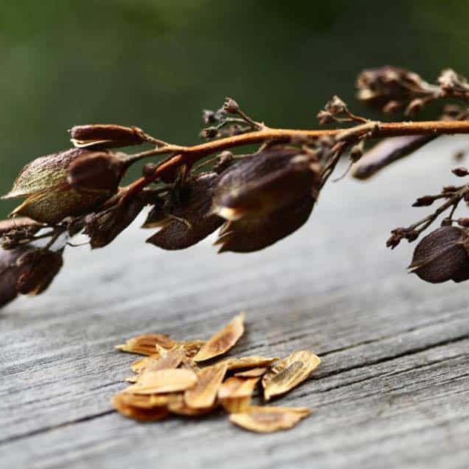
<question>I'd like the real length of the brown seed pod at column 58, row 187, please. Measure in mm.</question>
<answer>15</answer>
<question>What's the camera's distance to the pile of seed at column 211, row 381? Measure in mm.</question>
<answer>139</answer>
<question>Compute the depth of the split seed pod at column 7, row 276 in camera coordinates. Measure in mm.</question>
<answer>162</answer>
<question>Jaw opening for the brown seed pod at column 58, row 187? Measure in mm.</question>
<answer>8</answer>
